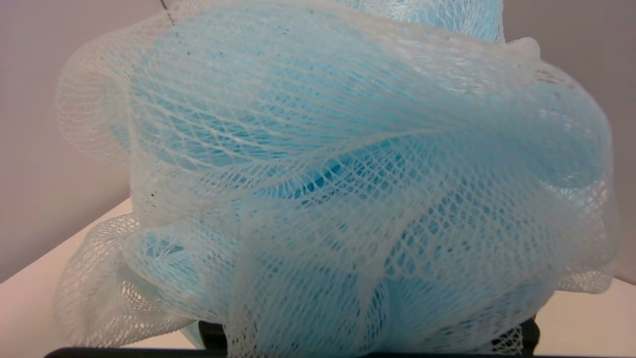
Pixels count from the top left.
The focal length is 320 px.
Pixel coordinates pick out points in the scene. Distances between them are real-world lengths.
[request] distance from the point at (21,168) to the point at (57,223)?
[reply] roughly 0.094 m
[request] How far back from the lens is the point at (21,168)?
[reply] roughly 0.418 m
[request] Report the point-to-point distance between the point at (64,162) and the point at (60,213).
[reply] roughly 0.080 m
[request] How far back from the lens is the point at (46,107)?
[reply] roughly 0.412 m
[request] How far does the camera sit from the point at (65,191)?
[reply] roughly 0.461 m
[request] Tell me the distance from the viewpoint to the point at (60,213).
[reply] roughly 0.468 m
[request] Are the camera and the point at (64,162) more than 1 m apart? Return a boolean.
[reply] false
